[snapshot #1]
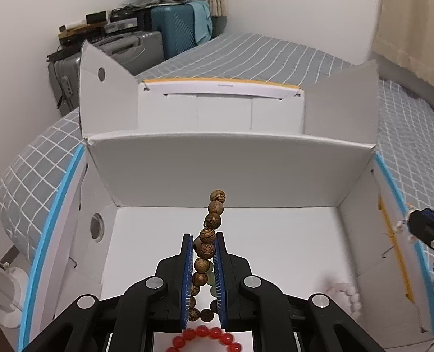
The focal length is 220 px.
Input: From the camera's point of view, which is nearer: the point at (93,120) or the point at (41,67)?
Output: The point at (93,120)
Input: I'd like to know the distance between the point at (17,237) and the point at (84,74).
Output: 30.5 centimeters
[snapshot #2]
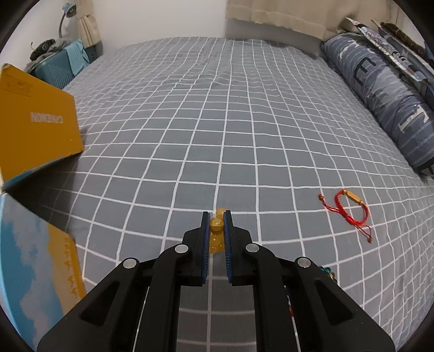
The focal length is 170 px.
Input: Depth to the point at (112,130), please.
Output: 28.1 centimeters
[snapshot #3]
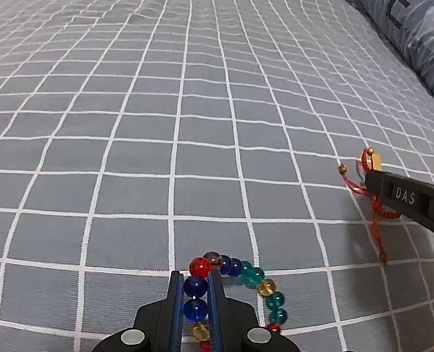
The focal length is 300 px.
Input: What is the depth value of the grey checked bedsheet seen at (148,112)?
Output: 25.6 centimeters
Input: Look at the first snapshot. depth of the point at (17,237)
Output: 25.7 centimeters
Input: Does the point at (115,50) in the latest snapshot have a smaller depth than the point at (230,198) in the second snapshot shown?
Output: No
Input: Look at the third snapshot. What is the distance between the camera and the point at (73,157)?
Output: 20.2 centimeters
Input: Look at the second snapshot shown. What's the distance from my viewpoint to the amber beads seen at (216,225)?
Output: 11.1 centimeters
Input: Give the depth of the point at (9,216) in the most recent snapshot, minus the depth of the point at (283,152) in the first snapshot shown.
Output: -7.2 centimeters
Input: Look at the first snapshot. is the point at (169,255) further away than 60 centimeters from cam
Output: No
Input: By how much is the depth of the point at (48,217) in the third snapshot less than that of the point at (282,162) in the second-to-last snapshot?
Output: 7.4 centimeters
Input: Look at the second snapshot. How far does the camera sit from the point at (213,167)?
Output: 22.7 centimeters
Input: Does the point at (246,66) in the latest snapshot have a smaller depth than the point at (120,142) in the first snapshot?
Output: No
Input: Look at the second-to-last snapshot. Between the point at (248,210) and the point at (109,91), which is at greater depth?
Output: The point at (109,91)
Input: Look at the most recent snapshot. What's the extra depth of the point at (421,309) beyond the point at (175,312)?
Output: 8.8 centimeters
